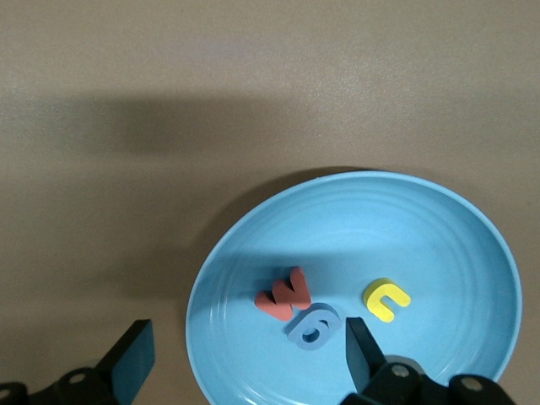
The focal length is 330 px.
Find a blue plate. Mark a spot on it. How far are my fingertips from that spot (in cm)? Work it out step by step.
Where the fingertips would meet: pixel (250, 322), depth ≈ 16.4 cm
Blue plate: pixel (456, 254), depth ≈ 19.4 cm
Forward = object depth − fingertip depth = 19.4 − 16.4 = 3.0 cm
Right of the fingertips ≈ 12.1 cm
Down from the fingertips ≈ -3.0 cm
Total distance = √(forward² + right² + down²) = √(3.0² + 12.1² + (-3.0)²) = 12.8 cm
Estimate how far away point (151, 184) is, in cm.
18.7
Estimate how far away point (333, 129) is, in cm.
18.2
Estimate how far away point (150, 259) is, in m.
0.200
